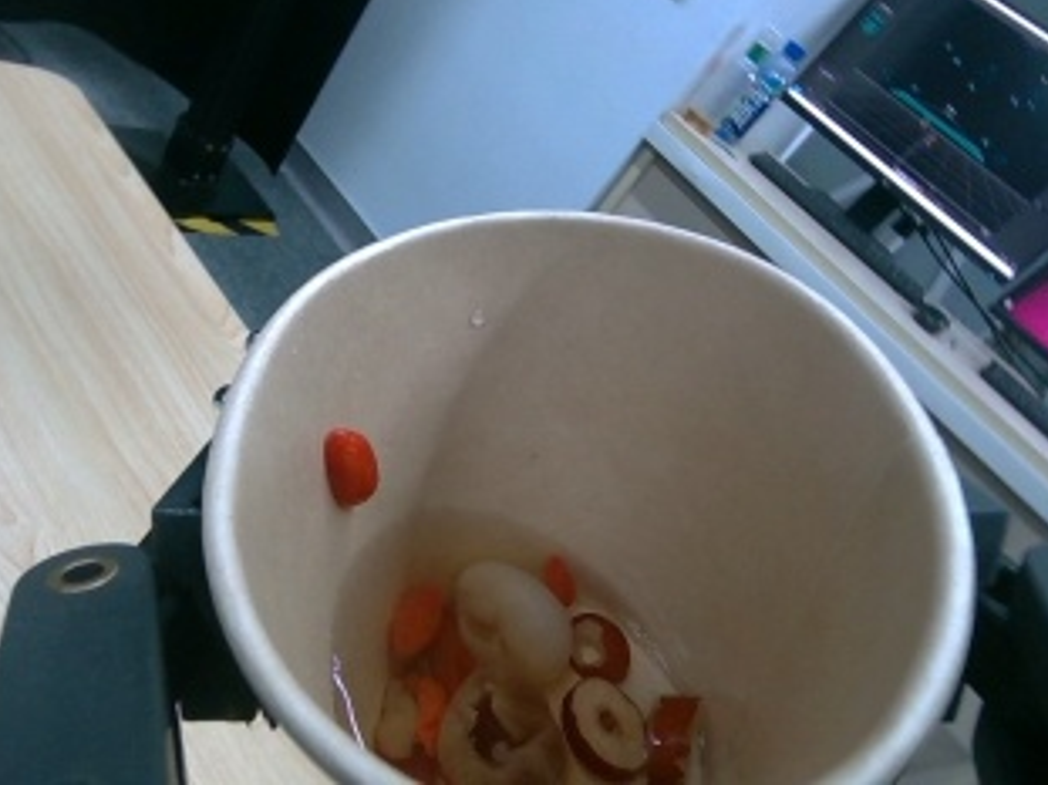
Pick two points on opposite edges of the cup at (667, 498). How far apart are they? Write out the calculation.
Real span: about 7.2 cm
Opposite edges: (203, 498), (962, 498)
Apparent span = 962 - 203 = 759 px
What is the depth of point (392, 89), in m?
1.691
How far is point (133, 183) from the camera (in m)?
0.542
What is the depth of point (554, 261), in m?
0.104
